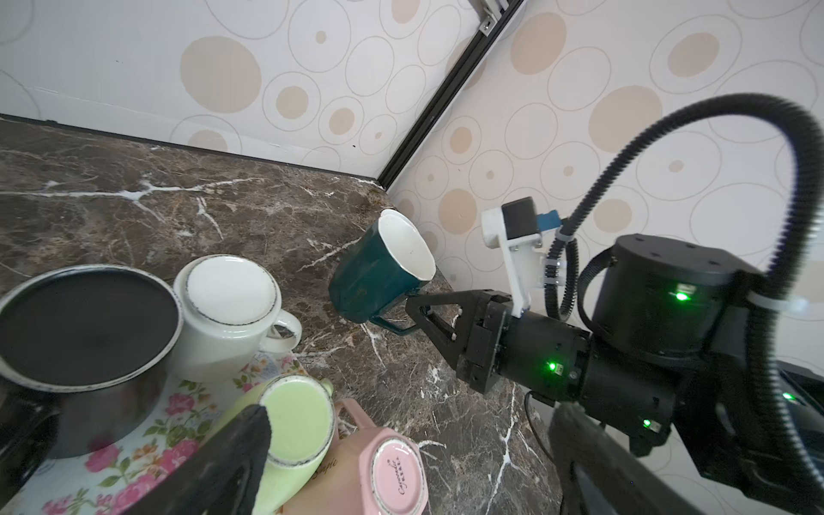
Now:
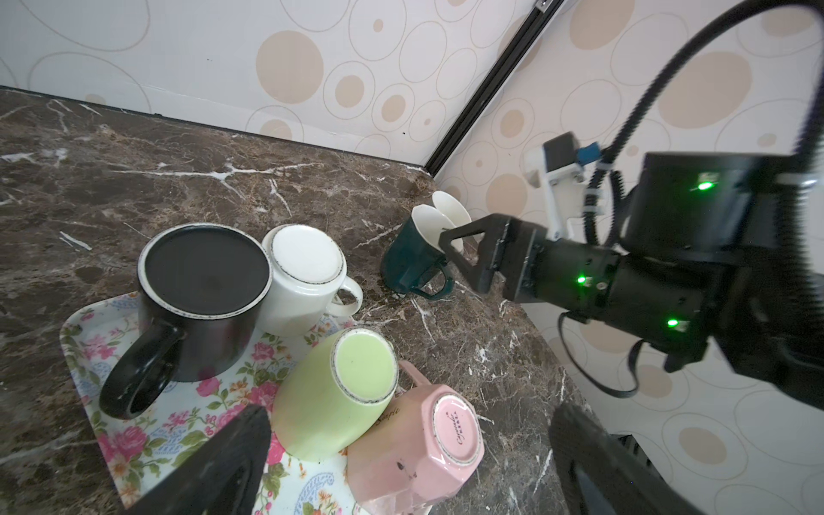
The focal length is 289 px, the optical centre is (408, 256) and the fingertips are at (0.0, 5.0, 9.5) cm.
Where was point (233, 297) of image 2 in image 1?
[127, 357]
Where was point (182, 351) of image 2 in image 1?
[59, 424]
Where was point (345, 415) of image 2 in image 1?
[270, 481]
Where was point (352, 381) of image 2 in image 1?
[278, 442]
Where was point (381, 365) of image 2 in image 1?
[313, 418]
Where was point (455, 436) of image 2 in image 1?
[397, 486]
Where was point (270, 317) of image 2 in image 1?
[186, 365]
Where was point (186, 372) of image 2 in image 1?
[69, 446]
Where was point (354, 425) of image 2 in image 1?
[283, 488]
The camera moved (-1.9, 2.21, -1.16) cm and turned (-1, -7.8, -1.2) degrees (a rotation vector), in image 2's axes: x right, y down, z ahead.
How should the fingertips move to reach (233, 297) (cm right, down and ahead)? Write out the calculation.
Same point in image 1: (127, 357)
Lens distortion: small
Without the rotation = (127, 357) rotated by (1, 7.8, 1.2) degrees = (194, 336)
Shift in x = 194 - 233 = -39 px
Pixels from centre = 194 - 408 = -214 px
Depth = (focal length * move right - pixels from centre * move ahead) / shift = (289 * (-1.9) - (-214) * (-1.16)) / (-39) = (-549.1 - 248.24) / (-39) = -797.34 / (-39) = 20.4 cm
Right of the camera: about -12.4 cm
Down from the camera: about 2.7 cm
Offset = (right, down, depth) - fingertips = (-12.4, 2.7, 20.4) - (0.0, 5.0, 9.5) = (-12.4, -2.3, 10.9) cm
Between the fingers? no
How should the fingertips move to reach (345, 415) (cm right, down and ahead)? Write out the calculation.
Same point in image 1: (270, 481)
Lens distortion: small
Without the rotation = (270, 481) rotated by (1, 7.8, 1.2) degrees = (313, 459)
Shift in y = 459 - 415 = 44 px
Pixels from centre = 459 - 256 = 203 px
Depth = (focal length * move down - pixels from centre * move ahead) / shift = (289 * 2.21 - 203 * (-1.16)) / 44 = (638.69 - (-235.48)) / 44 = 874.17 / 44 = 19.9 cm
Right of the camera: about -4.3 cm
Down from the camera: about 10.2 cm
Offset = (right, down, depth) - fingertips = (-4.3, 10.2, 19.9) - (0.0, 5.0, 9.5) = (-4.3, 5.2, 10.4) cm
Between the fingers? no
